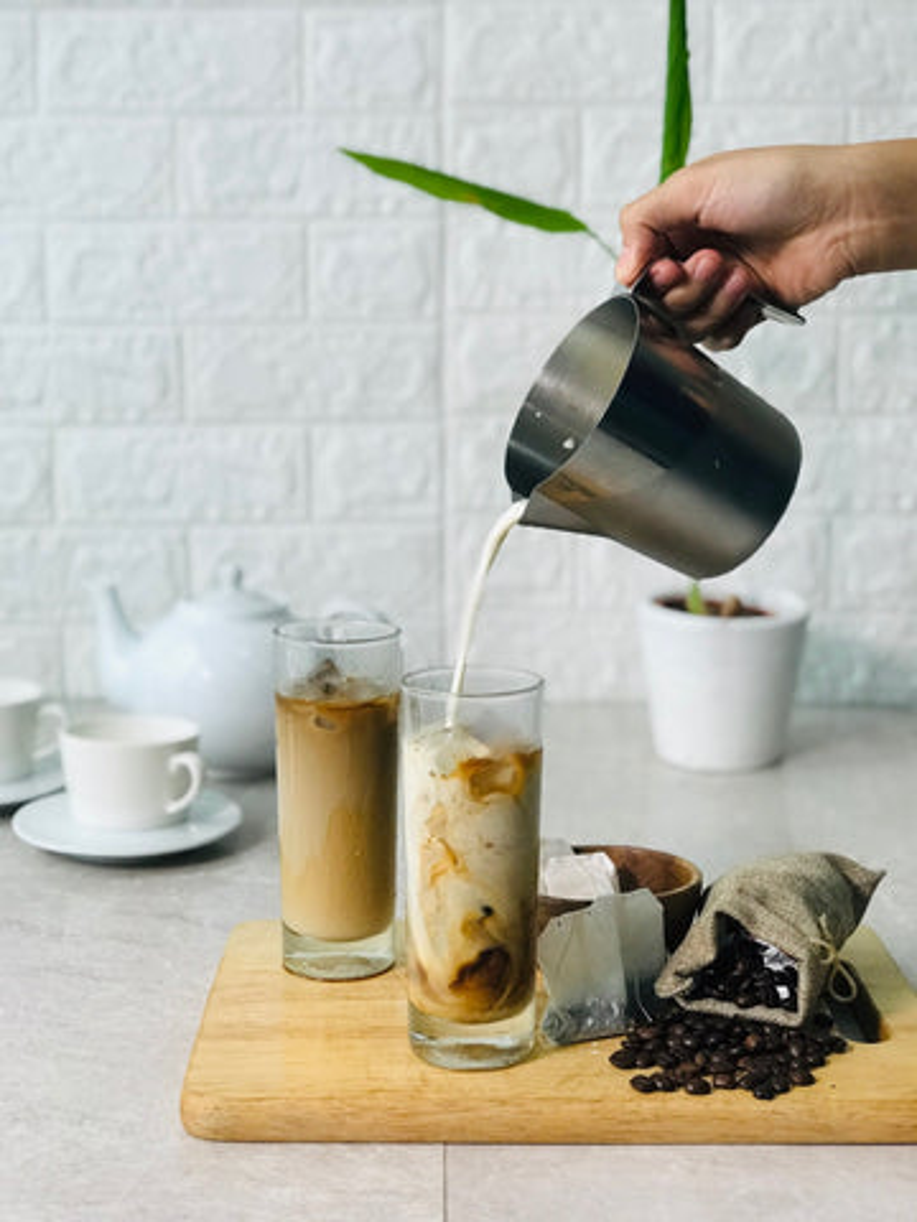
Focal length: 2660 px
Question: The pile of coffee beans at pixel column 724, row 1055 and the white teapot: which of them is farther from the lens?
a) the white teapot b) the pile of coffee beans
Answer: a)

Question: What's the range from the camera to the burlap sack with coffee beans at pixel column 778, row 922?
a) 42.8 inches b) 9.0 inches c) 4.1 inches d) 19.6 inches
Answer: a)

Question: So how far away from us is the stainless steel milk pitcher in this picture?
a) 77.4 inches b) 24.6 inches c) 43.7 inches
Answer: c)

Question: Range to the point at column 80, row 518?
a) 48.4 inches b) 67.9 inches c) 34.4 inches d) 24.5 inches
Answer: b)

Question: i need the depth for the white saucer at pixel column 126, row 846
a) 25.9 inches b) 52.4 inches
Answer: b)

